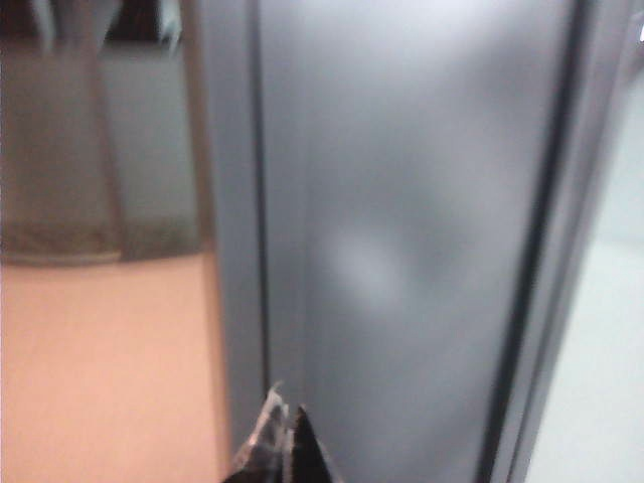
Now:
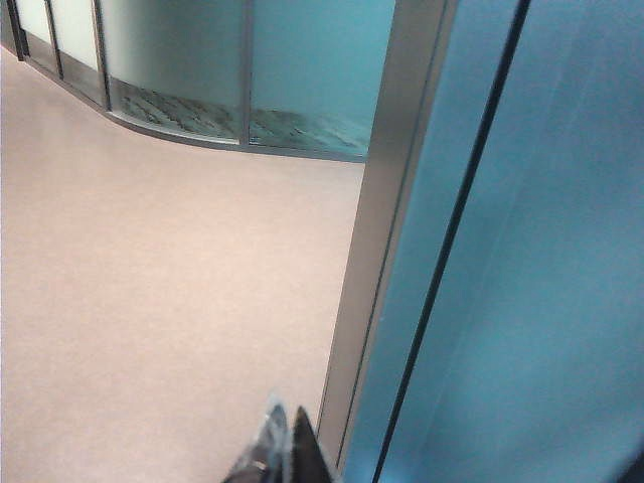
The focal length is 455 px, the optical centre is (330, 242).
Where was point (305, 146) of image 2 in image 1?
[189, 243]
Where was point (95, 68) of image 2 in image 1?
out of view
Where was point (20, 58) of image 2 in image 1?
out of view
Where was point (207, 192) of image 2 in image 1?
[95, 317]
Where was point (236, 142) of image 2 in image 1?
[118, 254]
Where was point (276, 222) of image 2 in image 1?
[173, 333]
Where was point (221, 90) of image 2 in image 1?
[91, 209]
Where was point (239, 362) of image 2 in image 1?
out of view
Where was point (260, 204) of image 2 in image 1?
[153, 317]
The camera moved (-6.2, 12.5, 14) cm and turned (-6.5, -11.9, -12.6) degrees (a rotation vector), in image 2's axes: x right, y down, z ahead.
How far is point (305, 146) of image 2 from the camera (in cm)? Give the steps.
In image 1: (189, 243)
Lens distortion: small
With the camera's turn undone = (189, 243) rotated by (6.5, 11.9, 12.6) degrees = (295, 173)
Parallax in y = 173 - 146 = 27 px
Pixels from centre = 173 - 242 = -69 px
Depth = (focal length * move down - pixels from centre * move ahead) / parallax = (455 * 12.5 - (-69) * 14) / 27 = (5687.5 - (-966)) / 27 = 6653.5 / 27 = 246.4 cm
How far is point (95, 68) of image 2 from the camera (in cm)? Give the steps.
In image 1: out of view, so can't triangulate
Depth ~ 242.1 cm
